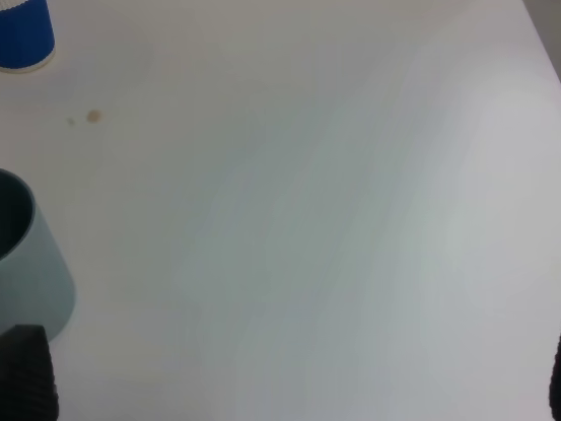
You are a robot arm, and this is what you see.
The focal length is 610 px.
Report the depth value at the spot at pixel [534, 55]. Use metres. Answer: 0.567 metres
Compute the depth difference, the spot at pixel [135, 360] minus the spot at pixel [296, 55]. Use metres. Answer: -0.192 metres
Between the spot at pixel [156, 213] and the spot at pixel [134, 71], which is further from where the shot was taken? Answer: the spot at pixel [134, 71]
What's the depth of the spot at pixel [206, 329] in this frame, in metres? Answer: 0.379 metres
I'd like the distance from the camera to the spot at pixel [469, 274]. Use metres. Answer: 0.412 metres
